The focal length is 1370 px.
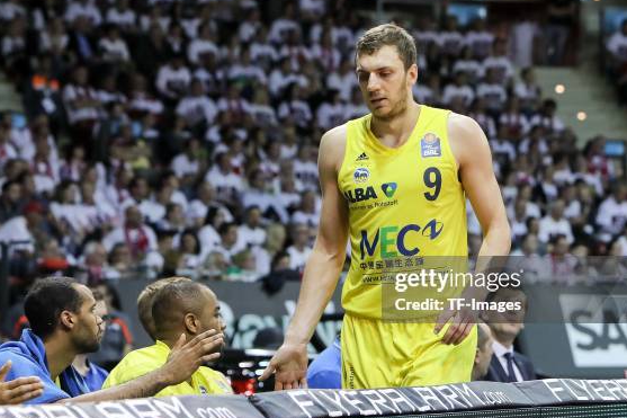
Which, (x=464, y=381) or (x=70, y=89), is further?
(x=70, y=89)

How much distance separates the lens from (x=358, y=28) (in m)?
24.7

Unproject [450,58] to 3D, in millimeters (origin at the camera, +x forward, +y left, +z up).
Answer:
(25200, -2528, 2777)

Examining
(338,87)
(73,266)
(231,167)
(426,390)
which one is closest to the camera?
(426,390)

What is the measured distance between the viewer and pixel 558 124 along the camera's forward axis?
79.9 ft

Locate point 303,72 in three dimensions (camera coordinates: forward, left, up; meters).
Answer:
(22.71, 0.17, 2.26)

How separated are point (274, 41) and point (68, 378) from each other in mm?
17068

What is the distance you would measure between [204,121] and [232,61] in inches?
73.7

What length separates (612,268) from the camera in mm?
16419

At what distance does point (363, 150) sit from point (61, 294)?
1517 millimetres

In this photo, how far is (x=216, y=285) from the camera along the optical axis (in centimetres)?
1439

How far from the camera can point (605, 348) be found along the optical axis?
1290cm

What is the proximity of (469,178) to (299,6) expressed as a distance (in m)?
19.0

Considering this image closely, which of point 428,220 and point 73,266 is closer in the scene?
point 428,220

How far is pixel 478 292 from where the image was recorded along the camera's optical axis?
18.8 ft

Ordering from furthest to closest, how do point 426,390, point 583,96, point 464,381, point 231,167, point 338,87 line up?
point 583,96 > point 338,87 > point 231,167 > point 464,381 > point 426,390

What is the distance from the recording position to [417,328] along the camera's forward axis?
593 centimetres

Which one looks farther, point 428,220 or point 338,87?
point 338,87

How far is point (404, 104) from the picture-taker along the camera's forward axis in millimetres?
6004

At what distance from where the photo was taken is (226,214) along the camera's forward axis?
59.3 feet

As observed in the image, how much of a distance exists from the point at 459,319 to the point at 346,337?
650 millimetres

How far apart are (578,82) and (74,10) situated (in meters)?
10.7

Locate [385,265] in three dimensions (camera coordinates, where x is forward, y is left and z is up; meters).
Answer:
(5.98, -0.31, -0.25)
